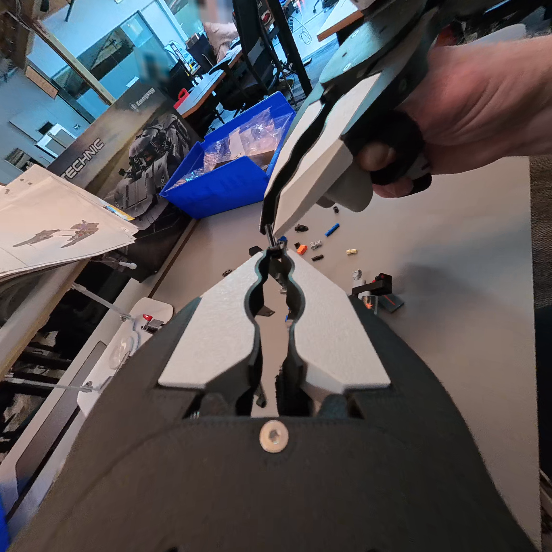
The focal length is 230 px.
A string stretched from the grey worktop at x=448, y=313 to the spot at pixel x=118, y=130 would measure 67.4 cm.
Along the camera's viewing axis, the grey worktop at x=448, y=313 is 20.7 cm out.
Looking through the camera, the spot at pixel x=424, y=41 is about 11.2 cm away.
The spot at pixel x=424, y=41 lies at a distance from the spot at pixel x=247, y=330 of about 15.9 cm.
